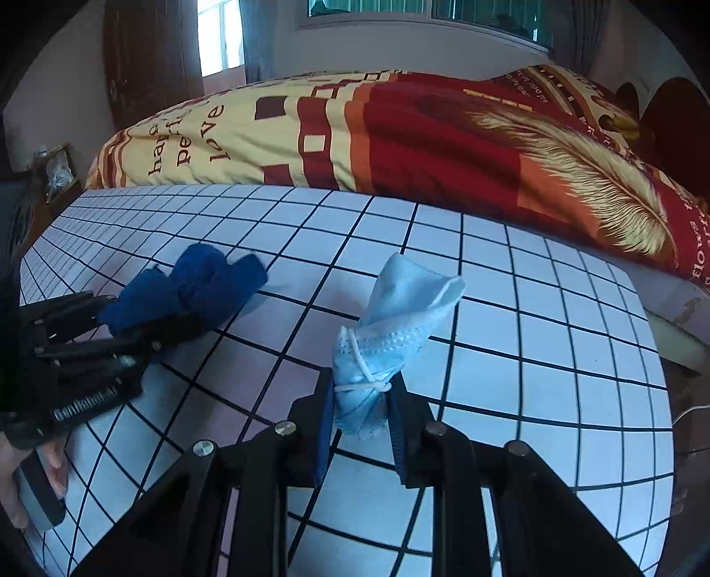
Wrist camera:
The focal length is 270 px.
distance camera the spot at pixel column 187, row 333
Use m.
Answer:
about 0.140 m
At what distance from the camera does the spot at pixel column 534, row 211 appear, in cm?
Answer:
about 22.5 cm
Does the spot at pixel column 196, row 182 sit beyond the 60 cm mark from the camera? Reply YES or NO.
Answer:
NO
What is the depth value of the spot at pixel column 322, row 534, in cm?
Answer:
about 8.9 cm
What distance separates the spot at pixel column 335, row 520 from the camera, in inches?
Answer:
about 3.7 in
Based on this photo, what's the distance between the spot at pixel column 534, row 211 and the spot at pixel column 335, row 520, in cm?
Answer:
about 30.2 cm
